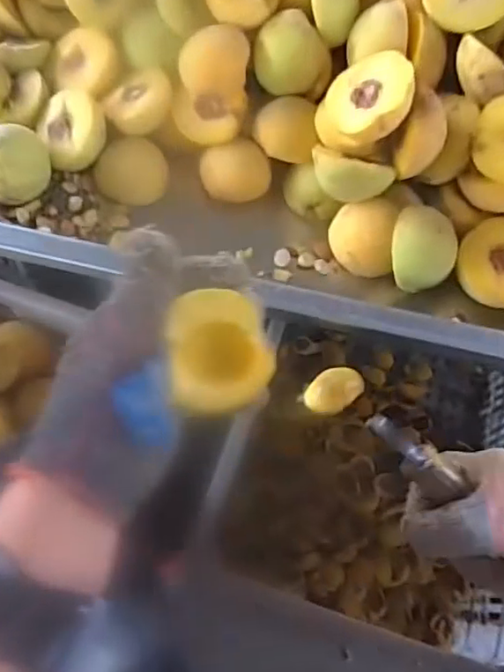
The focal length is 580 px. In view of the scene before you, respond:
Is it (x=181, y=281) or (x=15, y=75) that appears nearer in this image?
(x=181, y=281)

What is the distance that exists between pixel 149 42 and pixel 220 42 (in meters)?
0.07

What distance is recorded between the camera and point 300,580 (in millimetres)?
710

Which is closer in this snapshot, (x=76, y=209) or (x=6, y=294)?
(x=76, y=209)

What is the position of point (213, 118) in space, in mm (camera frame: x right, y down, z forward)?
(-34, -187, 500)

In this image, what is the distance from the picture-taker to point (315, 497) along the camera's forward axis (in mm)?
723

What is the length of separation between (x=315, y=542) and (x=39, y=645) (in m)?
0.53

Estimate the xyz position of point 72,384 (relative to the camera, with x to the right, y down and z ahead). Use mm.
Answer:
(-79, 21, 248)

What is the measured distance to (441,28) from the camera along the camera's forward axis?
0.47 metres

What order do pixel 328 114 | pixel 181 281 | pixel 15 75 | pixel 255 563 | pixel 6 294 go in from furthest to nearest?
pixel 255 563 → pixel 6 294 → pixel 15 75 → pixel 328 114 → pixel 181 281

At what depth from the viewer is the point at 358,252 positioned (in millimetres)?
481

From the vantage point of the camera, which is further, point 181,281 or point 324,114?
point 324,114

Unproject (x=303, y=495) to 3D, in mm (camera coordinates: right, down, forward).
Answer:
(63, 201, 723)

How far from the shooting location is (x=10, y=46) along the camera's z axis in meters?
0.52

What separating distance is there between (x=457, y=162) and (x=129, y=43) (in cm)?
30.5

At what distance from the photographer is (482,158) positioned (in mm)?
461

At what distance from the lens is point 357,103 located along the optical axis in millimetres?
444

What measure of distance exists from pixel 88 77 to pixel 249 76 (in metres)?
0.14

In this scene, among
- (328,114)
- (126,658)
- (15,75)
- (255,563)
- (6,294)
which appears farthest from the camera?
(255,563)

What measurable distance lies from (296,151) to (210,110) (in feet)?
0.27

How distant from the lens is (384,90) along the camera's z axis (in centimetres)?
43.6

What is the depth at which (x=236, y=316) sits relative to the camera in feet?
0.99

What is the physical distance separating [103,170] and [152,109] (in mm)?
68
